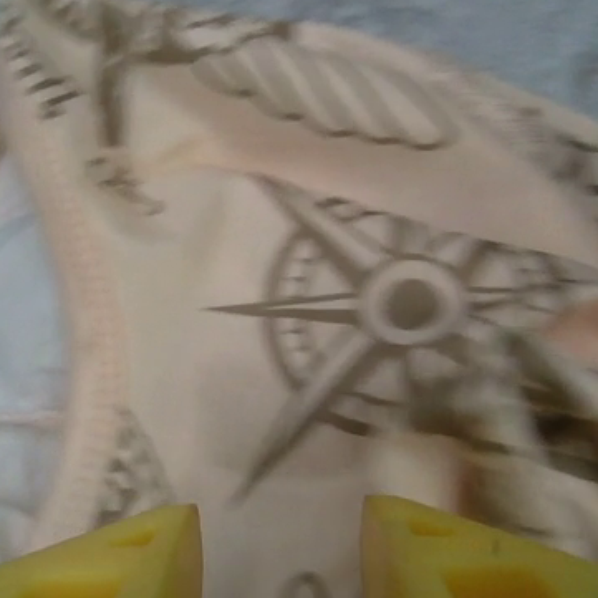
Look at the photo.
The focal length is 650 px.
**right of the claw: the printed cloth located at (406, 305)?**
Yep

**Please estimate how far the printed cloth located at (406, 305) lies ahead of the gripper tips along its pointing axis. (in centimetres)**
~7 centimetres

